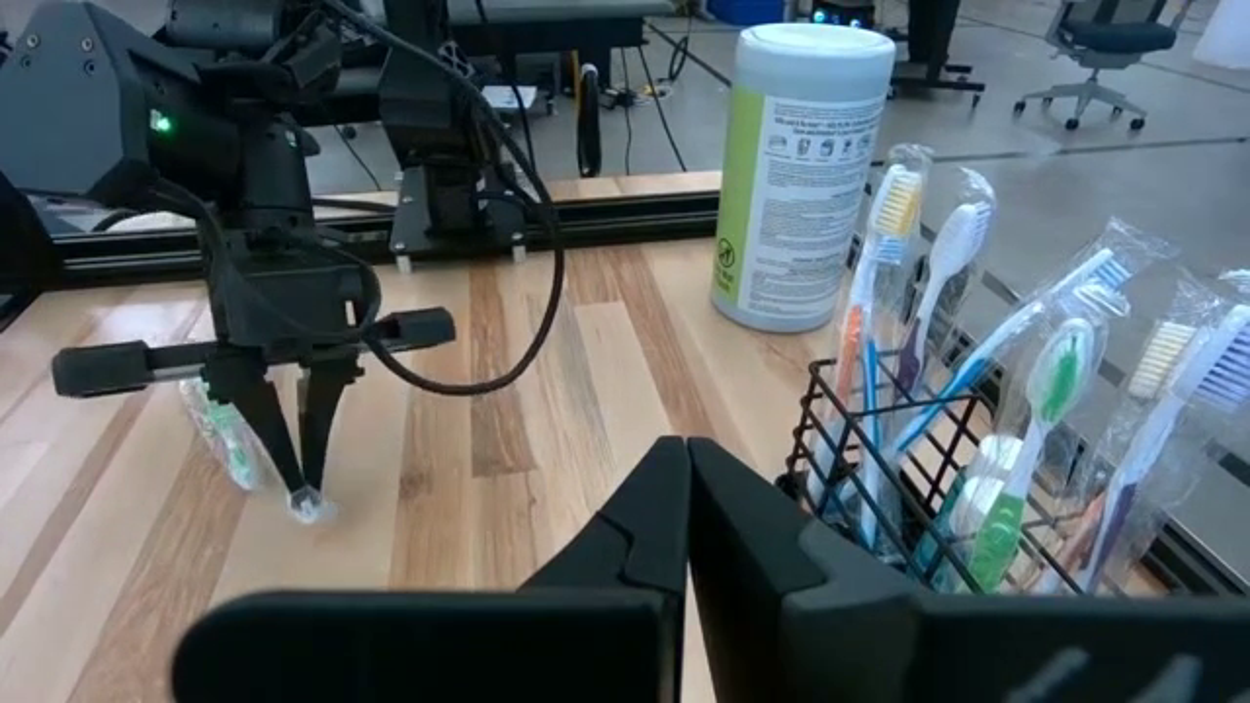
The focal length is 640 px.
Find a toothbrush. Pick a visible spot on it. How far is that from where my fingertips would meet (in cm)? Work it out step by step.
Where the fingertips would meet: at (687, 460), depth ≈ 10.9 cm
Toothbrush: at (1065, 364), depth ≈ 24.1 cm
Ahead = object depth − fingertip depth = 24.1 − 10.9 = 13.2 cm
Right of the fingertips ≈ 15.8 cm
Down from the fingertips ≈ -1.4 cm
Distance = √(ahead² + right² + down²) = √(13.2² + 15.8² + (-1.4)²) = 20.6 cm
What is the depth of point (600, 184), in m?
0.75
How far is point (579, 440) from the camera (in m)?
0.42
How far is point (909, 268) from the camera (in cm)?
28.3
